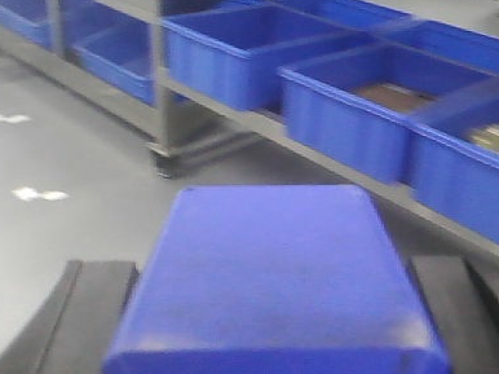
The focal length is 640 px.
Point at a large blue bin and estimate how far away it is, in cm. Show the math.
Location: (277, 337)
Edges: (122, 322), (431, 322)
Size in the image = 431 − 122 = 309 px
Physical size ≈ 4.1 cm
Distance from the camera = focal length × physical size / size in the image = 640 × 4.1 / 309 = 8.5 cm
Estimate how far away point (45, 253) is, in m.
1.684
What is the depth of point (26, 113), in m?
2.456
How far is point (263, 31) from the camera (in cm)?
208.3
